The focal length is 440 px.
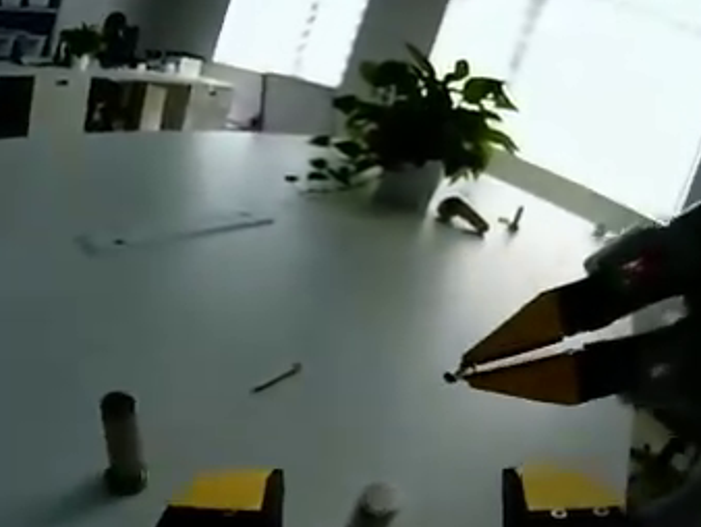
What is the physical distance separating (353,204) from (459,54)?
220.3cm

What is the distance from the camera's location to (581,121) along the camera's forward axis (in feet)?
7.25

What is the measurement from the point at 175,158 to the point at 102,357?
64.6 cm

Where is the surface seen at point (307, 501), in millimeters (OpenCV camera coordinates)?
(-29, 147, 245)

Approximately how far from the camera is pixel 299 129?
6.004ft

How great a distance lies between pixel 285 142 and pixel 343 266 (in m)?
0.87

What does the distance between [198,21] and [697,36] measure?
14.750 ft

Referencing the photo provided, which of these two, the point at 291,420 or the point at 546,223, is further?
the point at 546,223

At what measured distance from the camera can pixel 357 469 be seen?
27.9cm

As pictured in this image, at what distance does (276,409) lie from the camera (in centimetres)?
31.5

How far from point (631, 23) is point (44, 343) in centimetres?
286.6

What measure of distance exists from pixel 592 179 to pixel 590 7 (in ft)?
3.55

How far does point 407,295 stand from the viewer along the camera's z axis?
1.838 feet

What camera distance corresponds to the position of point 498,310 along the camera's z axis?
59.9cm

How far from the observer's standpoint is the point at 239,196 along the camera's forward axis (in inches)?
29.24

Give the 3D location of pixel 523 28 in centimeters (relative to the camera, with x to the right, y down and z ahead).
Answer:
(103.7, -147.4, 229.9)

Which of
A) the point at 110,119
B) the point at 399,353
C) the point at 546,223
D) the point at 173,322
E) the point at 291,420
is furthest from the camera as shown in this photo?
the point at 110,119

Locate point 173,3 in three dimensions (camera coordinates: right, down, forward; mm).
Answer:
(-2143, -3061, 4246)

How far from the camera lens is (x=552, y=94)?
228.1cm

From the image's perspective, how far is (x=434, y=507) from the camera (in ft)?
0.86

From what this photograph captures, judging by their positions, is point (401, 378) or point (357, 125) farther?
point (357, 125)

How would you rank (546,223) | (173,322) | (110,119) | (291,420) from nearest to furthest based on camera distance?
(291,420) < (173,322) < (546,223) < (110,119)
